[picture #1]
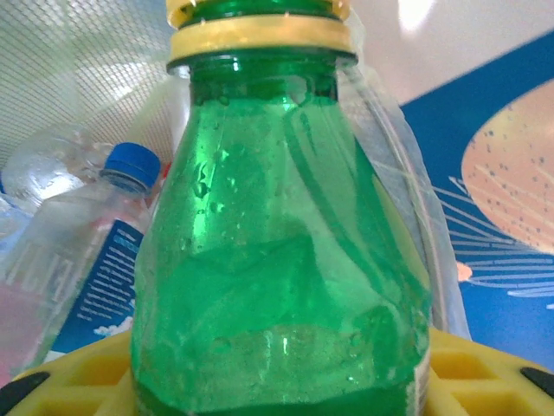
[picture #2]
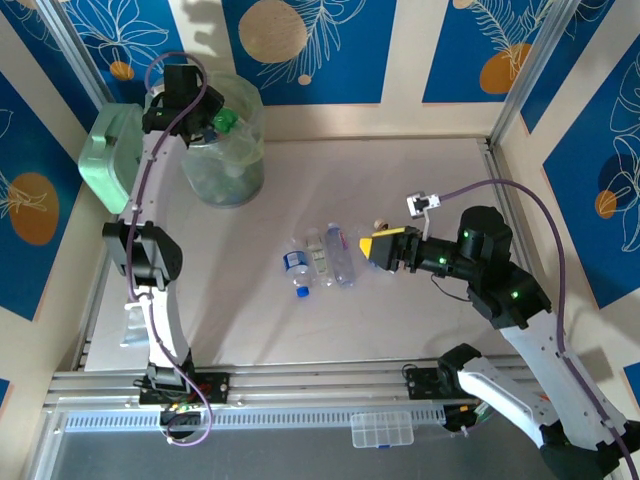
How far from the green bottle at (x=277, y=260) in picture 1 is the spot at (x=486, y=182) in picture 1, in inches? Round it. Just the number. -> 10
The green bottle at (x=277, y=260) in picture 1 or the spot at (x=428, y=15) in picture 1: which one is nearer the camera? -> green bottle at (x=277, y=260) in picture 1
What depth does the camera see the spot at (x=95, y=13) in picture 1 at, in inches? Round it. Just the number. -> 6
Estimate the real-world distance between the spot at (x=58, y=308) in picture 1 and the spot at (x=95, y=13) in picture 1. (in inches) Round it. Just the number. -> 5
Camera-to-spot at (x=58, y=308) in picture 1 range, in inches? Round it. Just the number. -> 6
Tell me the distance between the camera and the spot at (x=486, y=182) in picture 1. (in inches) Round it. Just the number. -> 10
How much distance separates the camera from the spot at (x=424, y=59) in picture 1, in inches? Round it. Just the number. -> 8
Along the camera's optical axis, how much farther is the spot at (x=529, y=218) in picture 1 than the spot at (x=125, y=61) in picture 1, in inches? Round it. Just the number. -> 3
